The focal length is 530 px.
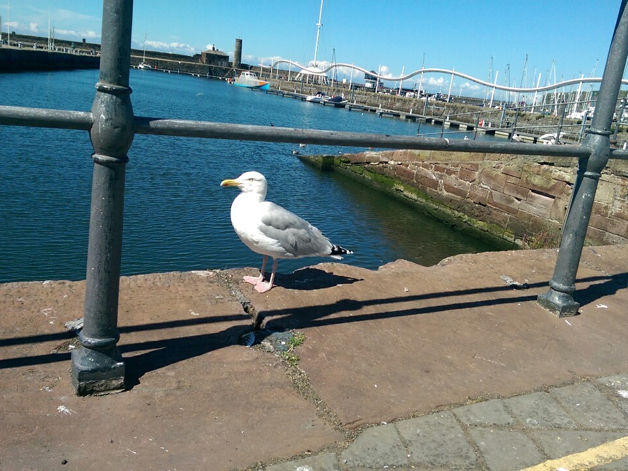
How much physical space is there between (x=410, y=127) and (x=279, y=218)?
52.2 metres

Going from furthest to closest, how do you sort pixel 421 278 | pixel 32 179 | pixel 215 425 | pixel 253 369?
pixel 32 179 > pixel 421 278 > pixel 253 369 > pixel 215 425

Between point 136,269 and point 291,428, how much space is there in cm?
676

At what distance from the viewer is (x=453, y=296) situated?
3.83 metres

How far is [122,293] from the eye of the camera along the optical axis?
3.17 meters

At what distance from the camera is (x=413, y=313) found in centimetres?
346

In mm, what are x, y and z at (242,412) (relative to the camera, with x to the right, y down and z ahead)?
(-304, 748, 2260)

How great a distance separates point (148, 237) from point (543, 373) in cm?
819

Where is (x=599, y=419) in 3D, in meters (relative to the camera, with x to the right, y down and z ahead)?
(1.34, 0.87, 2.53)

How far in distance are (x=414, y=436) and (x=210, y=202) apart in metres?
10.9

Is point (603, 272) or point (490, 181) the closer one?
point (603, 272)

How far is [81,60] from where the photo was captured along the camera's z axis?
77.7 m

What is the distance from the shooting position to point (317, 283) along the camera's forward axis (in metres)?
3.83

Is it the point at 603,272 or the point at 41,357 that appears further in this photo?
the point at 603,272

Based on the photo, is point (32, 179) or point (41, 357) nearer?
point (41, 357)

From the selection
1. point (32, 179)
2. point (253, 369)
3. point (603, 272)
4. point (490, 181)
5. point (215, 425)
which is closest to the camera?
point (215, 425)

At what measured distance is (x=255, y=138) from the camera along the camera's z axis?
248cm

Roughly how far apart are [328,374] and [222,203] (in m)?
10.4

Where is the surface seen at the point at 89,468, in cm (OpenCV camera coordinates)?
(-78, 81, 185)

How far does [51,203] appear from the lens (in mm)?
10820

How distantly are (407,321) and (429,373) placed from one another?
1.96ft

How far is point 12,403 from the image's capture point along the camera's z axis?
6.96 ft

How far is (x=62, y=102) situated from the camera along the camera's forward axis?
99.1 feet
